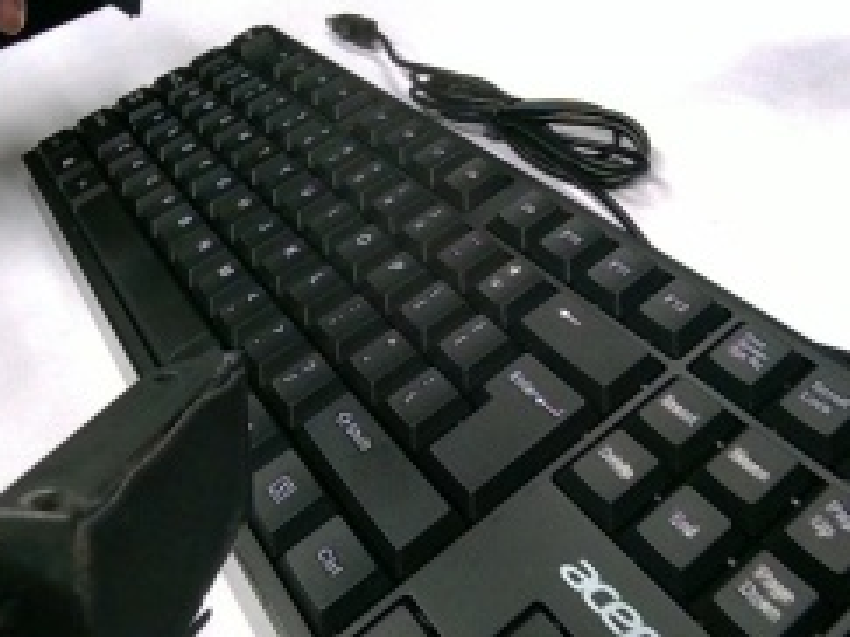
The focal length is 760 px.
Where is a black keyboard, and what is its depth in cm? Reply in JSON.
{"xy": [561, 561], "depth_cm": 15.0}
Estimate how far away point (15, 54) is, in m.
0.46
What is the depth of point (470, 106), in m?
0.29
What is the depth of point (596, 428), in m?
0.17
